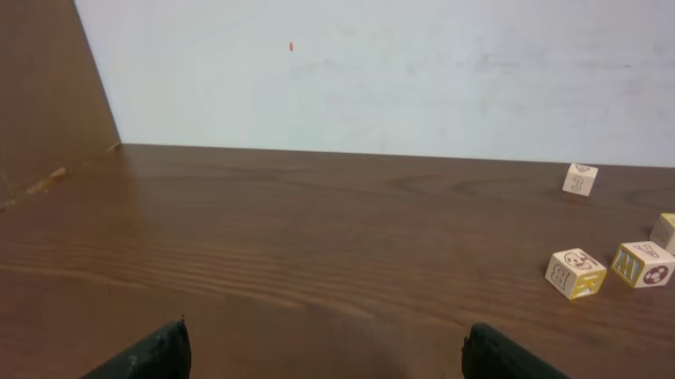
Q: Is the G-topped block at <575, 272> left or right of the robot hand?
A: right
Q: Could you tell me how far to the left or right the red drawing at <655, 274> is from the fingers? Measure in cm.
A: right: 28.8
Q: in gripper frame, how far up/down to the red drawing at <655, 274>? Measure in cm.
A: down: 12.2
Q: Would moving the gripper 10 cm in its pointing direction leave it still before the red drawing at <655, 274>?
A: Yes.
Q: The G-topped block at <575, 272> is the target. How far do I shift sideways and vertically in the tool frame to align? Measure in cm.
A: right: 20.9, then down: 11.4
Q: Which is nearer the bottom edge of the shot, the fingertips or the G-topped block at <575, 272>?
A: The fingertips.
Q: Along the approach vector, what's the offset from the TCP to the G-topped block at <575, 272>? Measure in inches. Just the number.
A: 7.4
